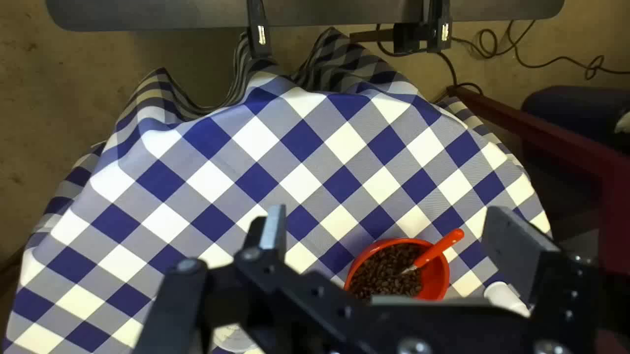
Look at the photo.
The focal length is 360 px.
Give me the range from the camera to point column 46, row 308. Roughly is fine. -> Estimated at 49 cm.
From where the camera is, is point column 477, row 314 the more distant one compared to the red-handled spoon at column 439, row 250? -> no
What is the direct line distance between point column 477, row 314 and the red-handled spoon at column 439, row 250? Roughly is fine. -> Estimated: 43 cm.
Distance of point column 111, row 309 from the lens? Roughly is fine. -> It's 51 cm away.
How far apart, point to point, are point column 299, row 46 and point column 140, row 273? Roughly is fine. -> Around 88 cm, point to point.
